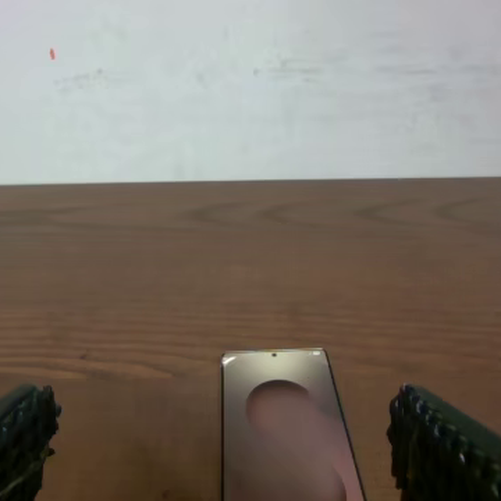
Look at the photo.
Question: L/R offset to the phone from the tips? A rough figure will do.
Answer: right by 4 centimetres

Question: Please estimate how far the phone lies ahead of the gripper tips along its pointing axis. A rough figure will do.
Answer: 12 centimetres

